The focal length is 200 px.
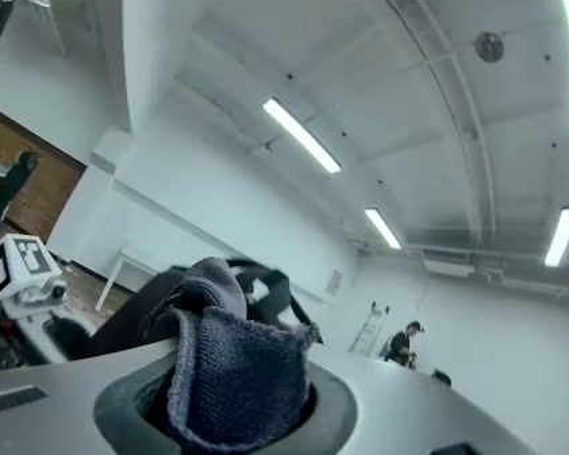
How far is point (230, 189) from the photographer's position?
329.0 centimetres

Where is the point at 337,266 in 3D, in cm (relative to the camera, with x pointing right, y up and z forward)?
(126.4, -91.7, 490.8)

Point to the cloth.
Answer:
[235, 367]

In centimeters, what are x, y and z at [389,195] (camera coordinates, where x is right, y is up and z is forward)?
(183.6, 55.0, 350.5)

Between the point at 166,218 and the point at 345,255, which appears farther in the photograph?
the point at 345,255

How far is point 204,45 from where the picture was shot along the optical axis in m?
1.919

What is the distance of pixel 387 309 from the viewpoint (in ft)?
13.815

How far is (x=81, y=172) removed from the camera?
1923 mm

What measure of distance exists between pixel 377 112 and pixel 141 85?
2.687 meters

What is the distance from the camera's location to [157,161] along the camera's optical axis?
255.6cm

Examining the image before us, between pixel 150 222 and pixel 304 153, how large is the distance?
2.669 metres

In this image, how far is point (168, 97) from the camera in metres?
2.529

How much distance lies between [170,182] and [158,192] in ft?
0.778

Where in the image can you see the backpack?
[127, 312]

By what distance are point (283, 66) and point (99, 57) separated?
8.946 feet

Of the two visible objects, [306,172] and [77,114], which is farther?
[306,172]

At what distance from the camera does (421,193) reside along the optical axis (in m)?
3.159

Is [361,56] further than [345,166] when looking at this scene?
No

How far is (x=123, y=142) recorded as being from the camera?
2087mm
